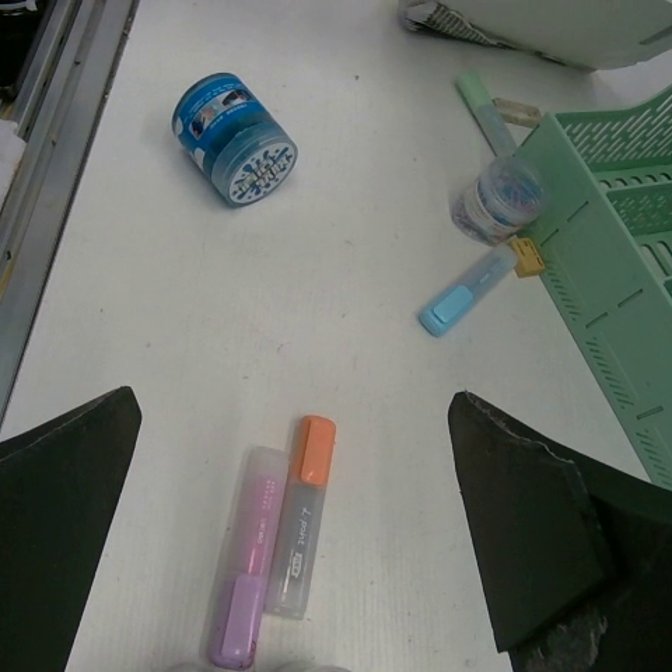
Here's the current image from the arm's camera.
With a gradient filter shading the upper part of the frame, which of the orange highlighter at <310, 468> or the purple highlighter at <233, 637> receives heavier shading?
The orange highlighter
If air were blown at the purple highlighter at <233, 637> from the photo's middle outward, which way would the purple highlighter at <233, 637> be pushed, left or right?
Left
